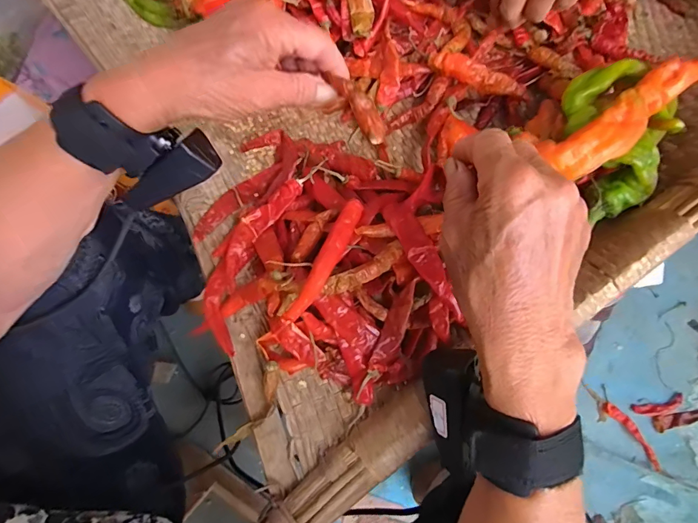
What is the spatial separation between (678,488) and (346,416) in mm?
700

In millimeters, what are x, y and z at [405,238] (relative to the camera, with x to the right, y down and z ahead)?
(40, -16, 289)

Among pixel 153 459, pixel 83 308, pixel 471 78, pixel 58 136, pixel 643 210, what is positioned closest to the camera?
pixel 58 136

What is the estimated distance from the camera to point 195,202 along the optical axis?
36.9 centimetres

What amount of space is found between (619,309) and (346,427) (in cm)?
64.0

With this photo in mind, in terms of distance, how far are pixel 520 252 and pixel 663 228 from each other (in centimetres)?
15.7

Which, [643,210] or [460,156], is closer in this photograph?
[460,156]

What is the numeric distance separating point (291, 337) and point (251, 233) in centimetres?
9.5

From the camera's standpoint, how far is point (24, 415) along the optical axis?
1.048ft

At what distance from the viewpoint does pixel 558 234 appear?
19.5 cm

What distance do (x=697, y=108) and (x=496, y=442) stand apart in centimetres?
37.0

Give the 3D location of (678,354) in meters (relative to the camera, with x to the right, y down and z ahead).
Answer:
(0.583, 0.164, 0.696)

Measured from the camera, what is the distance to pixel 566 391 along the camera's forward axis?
0.20 metres

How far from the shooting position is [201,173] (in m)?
0.29

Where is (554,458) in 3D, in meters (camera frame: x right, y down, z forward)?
(0.093, 0.089, 0.180)

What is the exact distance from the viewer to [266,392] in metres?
0.31

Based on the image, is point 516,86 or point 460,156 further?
point 516,86

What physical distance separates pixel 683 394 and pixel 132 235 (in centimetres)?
87.0

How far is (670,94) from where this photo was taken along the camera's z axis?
28.7 cm

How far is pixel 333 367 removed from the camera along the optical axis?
30.6 cm

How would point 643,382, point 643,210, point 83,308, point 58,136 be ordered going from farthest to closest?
point 643,382
point 83,308
point 643,210
point 58,136

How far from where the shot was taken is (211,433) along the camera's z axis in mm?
676

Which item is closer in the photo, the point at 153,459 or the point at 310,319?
the point at 310,319
